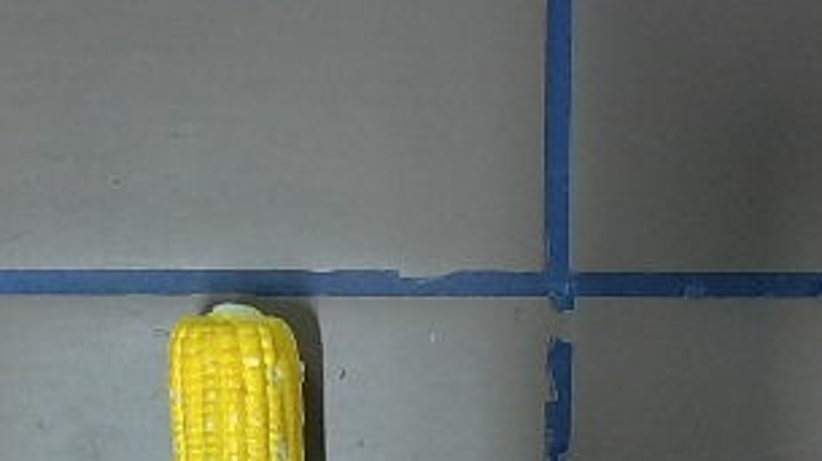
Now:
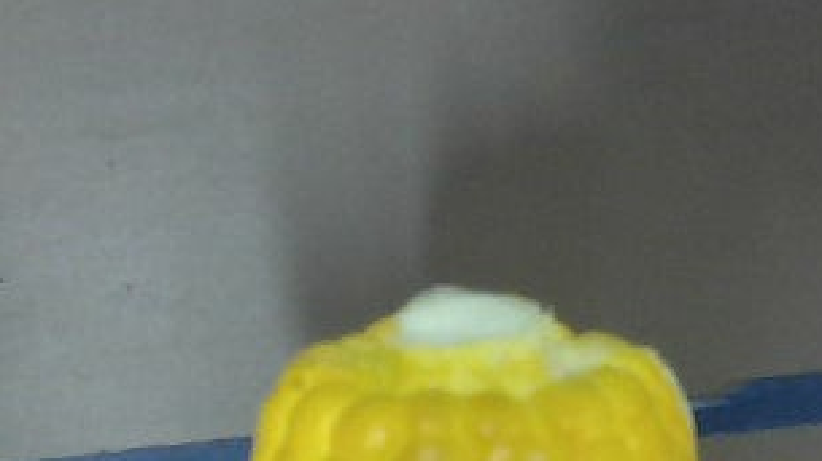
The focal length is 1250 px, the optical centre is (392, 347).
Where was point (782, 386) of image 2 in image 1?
[472, 275]
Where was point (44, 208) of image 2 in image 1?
[143, 150]
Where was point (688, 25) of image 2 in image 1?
[439, 102]
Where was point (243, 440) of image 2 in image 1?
[219, 270]
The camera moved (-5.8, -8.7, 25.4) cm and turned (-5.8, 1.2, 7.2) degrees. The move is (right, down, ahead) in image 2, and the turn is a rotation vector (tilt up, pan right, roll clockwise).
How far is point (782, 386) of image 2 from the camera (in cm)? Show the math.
Match in image 1: (472, 275)
Lens distortion: small
With the camera's turn undone = (472, 275) rotated by (5.8, -1.2, -7.2) degrees = (429, 139)
Shift in x = 429 - 782 = -353 px
Pixels from centre = 429 - 392 = 37 px
Depth = (focal length × move right - pixels from centre × move ahead) / shift = (1250 × (-5.8) - 37 × 25.4) / (-353) = (-7250 - 939.8) / (-353) = -8189.8 / (-353) = 23.2 cm
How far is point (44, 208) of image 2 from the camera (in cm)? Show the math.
Match in image 1: (143, 150)
Lens distortion: small
With the camera's turn undone = (143, 150) rotated by (5.8, -1.2, -7.2) degrees = (79, 52)
Shift in y = 52 - 208 = -156 px
Pixels from centre = 52 - 347 = -295 px
Depth = (focal length × move down - pixels from centre × move ahead) / shift = (1250 × (-8.7) - (-295) × 25.4) / (-156) = (-10875 - (-7493)) / (-156) = -3382 / (-156) = 21.7 cm
